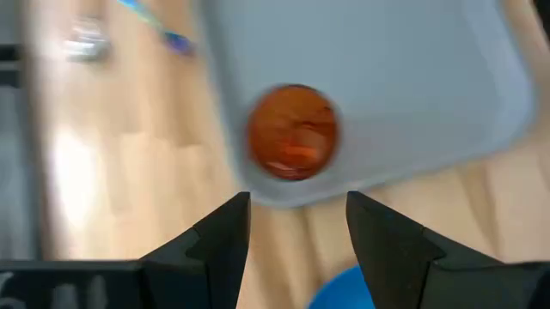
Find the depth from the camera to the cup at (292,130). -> 26.7cm
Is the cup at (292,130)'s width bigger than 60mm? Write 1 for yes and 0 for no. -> 1
